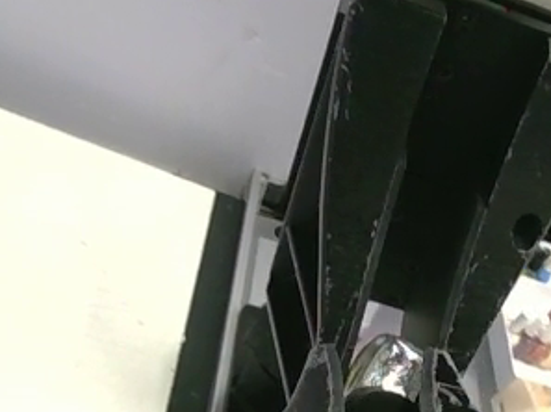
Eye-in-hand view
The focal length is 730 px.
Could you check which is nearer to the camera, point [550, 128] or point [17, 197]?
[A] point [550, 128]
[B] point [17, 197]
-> A
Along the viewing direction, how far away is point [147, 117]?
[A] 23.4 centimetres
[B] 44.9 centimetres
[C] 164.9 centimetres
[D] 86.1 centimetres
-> D
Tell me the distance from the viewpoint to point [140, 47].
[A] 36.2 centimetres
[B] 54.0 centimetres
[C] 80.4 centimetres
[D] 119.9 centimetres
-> C
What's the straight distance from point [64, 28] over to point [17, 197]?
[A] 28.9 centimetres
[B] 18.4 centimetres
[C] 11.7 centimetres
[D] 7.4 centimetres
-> B
